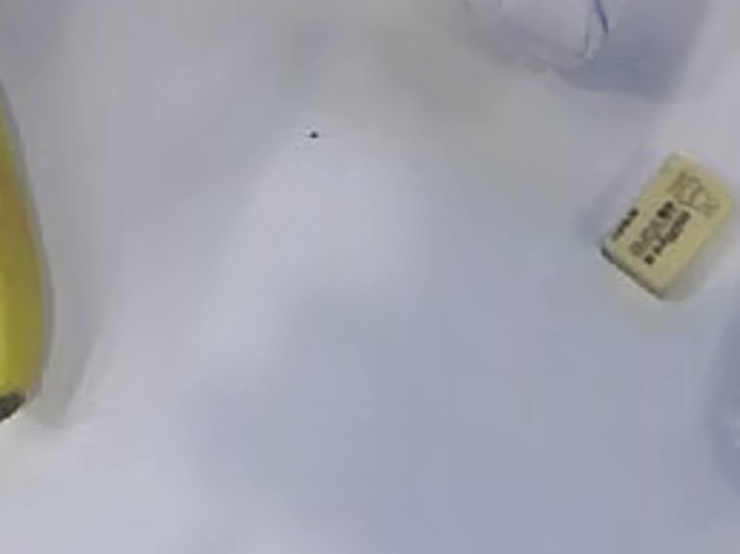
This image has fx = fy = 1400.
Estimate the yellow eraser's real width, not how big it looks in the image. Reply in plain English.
I'd estimate 2.1 cm.
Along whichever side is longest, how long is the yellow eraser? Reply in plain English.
Roughly 3.3 cm.
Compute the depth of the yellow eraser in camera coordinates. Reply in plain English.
37.2 cm, roughly.
